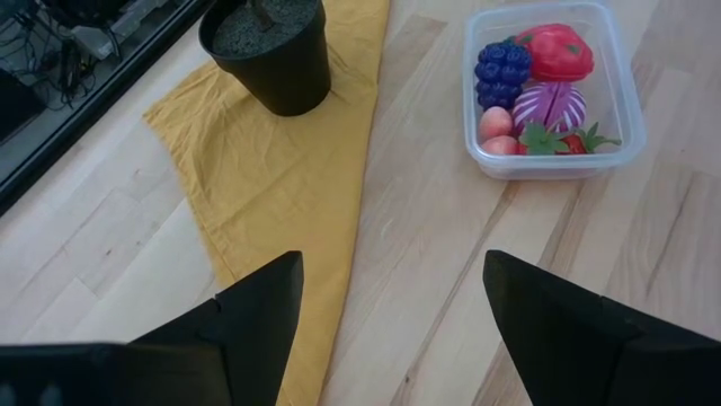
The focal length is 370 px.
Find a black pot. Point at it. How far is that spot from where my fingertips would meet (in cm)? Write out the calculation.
Where the fingertips would meet: pixel (397, 270), depth ≈ 11.0 cm
Black pot: pixel (284, 74), depth ≈ 33.3 cm
Forward = object depth − fingertip depth = 33.3 − 11.0 = 22.3 cm
Right of the fingertips ≈ -8.3 cm
Down from the fingertips ≈ -13.9 cm
Distance = √(forward² + right² + down²) = √(22.3² + (-8.3)² + (-13.9)²) = 27.6 cm
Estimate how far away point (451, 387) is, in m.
0.250
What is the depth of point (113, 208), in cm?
39.2
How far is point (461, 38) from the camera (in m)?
0.396
